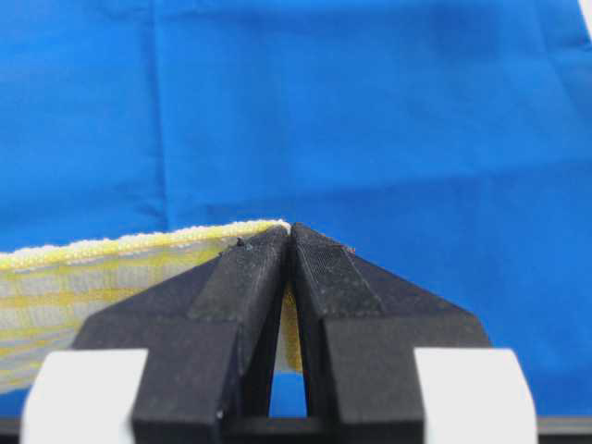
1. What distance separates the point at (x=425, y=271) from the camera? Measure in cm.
Approx. 32.8 cm
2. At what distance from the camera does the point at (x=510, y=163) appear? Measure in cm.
Approx. 36.1 cm
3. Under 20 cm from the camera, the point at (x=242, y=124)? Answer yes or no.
No
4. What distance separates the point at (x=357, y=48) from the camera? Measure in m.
Approx. 0.389 m
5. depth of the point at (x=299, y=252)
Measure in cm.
Approx. 13.6 cm
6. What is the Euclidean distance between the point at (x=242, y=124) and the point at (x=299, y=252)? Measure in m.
Approx. 0.241 m
